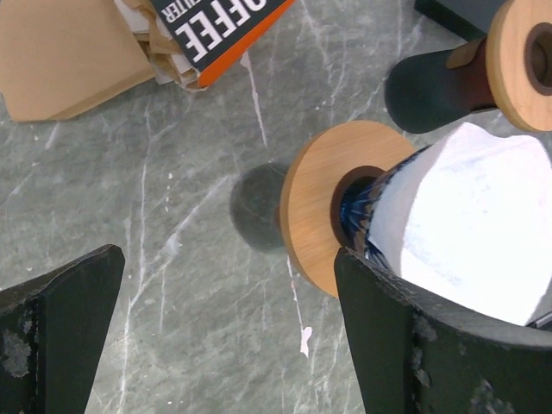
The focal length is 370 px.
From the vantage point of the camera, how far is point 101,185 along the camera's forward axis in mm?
303

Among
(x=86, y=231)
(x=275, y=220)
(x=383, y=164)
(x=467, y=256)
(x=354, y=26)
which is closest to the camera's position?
(x=467, y=256)

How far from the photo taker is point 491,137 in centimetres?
16.6

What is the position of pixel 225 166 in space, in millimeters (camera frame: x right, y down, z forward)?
(-49, -39, 355)

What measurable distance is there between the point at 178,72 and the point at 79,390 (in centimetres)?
26.3

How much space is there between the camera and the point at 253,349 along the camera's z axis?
1.230 feet

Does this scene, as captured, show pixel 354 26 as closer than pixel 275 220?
No

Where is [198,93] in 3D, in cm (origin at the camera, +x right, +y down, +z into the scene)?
(-7.2, -10.5, 34.1)

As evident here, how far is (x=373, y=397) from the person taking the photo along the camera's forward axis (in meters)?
0.11

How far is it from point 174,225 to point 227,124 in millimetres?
108

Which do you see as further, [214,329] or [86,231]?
[214,329]

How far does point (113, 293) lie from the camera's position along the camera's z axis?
0.442 feet

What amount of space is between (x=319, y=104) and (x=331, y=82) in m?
0.03

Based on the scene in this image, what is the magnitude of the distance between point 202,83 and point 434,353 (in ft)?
0.92

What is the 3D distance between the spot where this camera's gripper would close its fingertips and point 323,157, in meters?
0.11

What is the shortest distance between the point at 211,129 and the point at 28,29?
0.531 ft

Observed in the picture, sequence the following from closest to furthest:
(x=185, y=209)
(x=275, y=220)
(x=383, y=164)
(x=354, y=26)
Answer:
(x=383, y=164) → (x=185, y=209) → (x=275, y=220) → (x=354, y=26)

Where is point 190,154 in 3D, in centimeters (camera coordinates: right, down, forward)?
(-8.0, -4.8, 33.9)

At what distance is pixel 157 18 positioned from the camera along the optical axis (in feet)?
0.89

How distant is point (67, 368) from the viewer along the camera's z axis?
0.321ft

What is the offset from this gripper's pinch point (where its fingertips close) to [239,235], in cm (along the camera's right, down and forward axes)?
(-1.7, 0.9, 21.6)

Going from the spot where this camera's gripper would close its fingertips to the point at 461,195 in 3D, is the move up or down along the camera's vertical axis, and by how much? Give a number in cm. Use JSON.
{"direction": "up", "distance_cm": 2.3}

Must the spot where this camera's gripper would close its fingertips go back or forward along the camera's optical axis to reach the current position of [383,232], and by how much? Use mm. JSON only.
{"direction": "forward", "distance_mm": 22}

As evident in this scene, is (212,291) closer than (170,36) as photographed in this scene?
No

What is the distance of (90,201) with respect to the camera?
0.30 meters

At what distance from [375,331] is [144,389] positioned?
29.4cm

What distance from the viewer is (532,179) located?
0.606 feet
